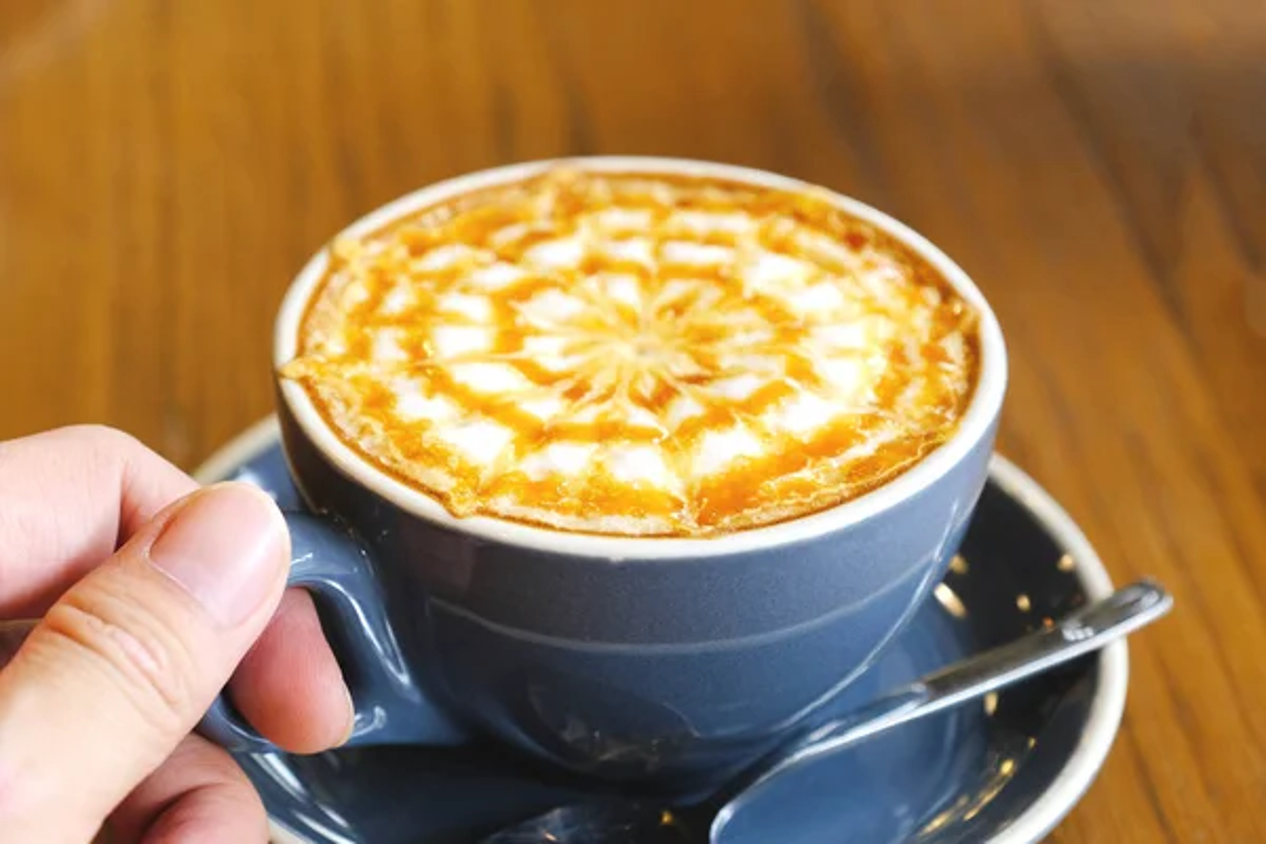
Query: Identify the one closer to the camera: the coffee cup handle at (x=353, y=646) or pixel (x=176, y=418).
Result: coffee cup handle at (x=353, y=646)
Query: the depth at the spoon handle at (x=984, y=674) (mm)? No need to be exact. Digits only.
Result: 289
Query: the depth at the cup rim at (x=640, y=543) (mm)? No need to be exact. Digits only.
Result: 254
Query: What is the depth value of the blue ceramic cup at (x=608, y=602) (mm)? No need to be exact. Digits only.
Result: 257
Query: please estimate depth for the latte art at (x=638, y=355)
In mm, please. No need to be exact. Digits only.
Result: 293
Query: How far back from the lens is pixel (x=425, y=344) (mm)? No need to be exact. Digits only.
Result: 292
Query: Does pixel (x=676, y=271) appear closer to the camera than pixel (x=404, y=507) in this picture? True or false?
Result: false
